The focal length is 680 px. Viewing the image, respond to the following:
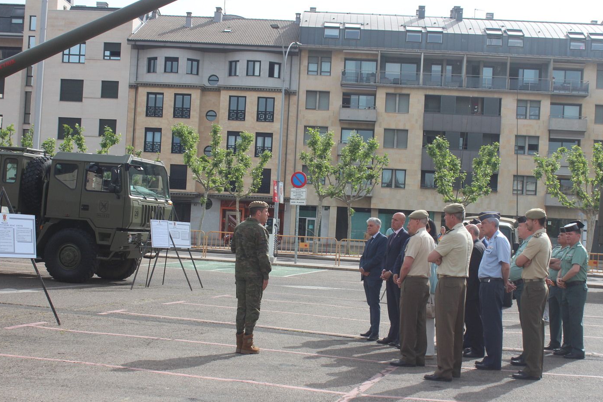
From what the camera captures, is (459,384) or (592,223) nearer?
(459,384)

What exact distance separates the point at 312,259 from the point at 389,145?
68.0 feet

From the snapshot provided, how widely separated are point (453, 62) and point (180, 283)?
4038 centimetres

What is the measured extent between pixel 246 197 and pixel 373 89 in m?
12.6

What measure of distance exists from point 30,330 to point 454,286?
554 cm

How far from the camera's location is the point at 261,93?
51.4 metres

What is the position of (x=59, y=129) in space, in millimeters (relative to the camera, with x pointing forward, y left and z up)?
(52846, 18862, 5602)

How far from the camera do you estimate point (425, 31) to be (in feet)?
170

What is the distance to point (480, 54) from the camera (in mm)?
51025

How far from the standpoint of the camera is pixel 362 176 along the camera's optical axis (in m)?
43.3

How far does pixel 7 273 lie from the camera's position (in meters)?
16.9

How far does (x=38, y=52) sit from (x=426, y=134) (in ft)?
159

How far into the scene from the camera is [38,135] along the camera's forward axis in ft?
71.7

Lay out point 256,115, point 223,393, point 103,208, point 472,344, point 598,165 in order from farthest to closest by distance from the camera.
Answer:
1. point 256,115
2. point 598,165
3. point 103,208
4. point 472,344
5. point 223,393

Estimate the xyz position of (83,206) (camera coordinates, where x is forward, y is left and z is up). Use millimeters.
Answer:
(15602, 4998, -119)

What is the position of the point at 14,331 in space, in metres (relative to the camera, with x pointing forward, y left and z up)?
(8.85, 3.74, -1.70)

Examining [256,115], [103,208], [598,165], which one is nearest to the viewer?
[103,208]

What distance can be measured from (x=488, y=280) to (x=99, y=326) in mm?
5368

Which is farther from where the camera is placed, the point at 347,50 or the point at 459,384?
the point at 347,50

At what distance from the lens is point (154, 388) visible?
6.19 m

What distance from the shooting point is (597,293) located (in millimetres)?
21829

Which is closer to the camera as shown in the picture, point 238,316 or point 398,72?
point 238,316

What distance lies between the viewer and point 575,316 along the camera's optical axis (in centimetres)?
950
